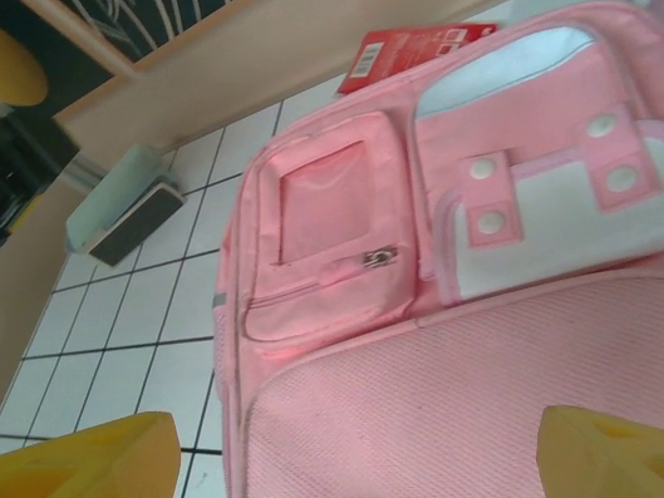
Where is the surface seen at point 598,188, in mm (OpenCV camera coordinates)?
(123, -28, 225)

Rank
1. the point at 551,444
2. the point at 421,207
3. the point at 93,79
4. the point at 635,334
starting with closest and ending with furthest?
the point at 551,444, the point at 635,334, the point at 421,207, the point at 93,79

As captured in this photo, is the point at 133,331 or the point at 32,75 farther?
the point at 32,75

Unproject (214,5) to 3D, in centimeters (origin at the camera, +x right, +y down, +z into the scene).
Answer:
(-13.0, -26.7, 54.7)

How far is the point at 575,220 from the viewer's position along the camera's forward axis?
22.4 cm

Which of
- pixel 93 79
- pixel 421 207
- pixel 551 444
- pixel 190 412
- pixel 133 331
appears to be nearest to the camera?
pixel 551 444

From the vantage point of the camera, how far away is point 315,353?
9.86 inches

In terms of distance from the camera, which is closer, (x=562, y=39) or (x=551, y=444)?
(x=551, y=444)

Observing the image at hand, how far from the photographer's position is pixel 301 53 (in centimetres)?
58.1

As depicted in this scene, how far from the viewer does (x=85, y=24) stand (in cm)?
59.6

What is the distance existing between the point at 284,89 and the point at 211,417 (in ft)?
1.289

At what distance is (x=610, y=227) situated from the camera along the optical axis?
8.43 inches

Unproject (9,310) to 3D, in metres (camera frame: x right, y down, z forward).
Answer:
(-0.467, 0.089, 0.724)

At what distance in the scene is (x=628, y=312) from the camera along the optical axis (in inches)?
7.51

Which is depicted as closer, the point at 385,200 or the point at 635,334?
the point at 635,334

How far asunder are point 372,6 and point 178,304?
1.220 ft

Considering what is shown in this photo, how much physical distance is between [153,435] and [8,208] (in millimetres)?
402

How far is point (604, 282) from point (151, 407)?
41.9 cm

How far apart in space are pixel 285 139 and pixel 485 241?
18.2 centimetres

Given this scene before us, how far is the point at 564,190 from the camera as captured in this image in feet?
0.768

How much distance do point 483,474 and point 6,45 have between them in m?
0.746

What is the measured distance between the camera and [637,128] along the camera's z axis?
0.228m

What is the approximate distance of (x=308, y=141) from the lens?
0.352 m
